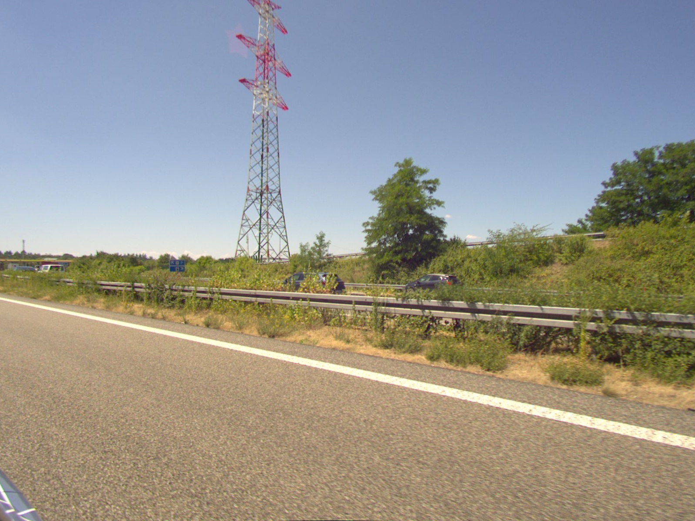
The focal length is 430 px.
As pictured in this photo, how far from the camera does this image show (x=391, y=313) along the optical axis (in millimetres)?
8641

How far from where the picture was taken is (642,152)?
40.2 meters

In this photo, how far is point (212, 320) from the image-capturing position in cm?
1156

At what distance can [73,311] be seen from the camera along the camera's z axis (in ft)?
47.4

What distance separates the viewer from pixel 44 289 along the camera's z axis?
22.5m

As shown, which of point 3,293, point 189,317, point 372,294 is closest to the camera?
point 372,294

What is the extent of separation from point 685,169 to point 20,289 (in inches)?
1994

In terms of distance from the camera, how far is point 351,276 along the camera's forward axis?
4641cm

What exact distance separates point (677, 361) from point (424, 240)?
32859 millimetres

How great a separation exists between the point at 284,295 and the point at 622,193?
40790 millimetres

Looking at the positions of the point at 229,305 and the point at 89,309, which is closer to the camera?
the point at 229,305

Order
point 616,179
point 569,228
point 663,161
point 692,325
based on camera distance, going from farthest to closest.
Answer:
point 569,228
point 616,179
point 663,161
point 692,325

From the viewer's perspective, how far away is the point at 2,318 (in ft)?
41.7

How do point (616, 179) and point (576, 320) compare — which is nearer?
point (576, 320)

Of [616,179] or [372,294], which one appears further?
[616,179]

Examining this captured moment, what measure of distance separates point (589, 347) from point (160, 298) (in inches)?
516

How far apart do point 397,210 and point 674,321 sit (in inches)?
1310

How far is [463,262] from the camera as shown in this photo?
37320 millimetres

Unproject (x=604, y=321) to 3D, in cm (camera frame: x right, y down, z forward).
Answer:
(369, 85, 634)

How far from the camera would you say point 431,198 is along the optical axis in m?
40.4

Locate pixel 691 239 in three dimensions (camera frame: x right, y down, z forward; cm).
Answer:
(2184, -127, 2820)

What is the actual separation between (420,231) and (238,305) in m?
30.4

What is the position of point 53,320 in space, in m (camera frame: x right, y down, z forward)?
(-8.33, 1.66, 12.05)
